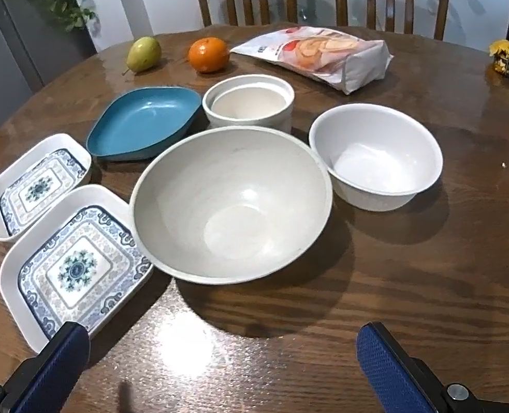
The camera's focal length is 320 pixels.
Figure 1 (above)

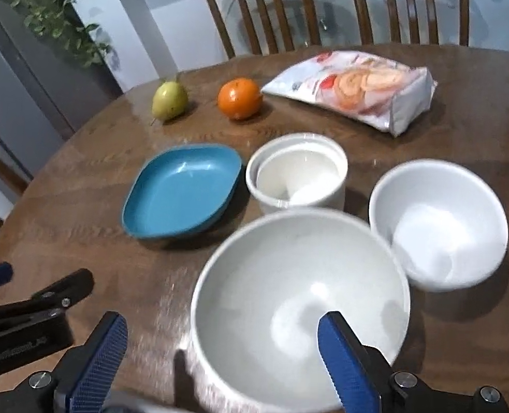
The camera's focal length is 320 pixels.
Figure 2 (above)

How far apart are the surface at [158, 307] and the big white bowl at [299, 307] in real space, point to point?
13.4 cm
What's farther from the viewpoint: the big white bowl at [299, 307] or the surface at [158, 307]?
the surface at [158, 307]
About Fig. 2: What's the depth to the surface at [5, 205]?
149.9 cm
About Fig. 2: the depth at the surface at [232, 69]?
57.5 cm
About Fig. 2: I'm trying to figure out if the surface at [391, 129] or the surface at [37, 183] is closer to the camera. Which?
the surface at [391, 129]
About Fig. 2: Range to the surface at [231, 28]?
127.7 cm
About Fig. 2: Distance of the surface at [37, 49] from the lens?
95.1 cm
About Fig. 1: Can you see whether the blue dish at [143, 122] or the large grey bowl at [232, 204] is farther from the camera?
the blue dish
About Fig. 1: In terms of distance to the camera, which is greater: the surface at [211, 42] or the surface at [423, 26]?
the surface at [423, 26]
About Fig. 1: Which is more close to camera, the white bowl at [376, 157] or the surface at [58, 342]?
the surface at [58, 342]
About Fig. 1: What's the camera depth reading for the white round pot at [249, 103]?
32.1 cm
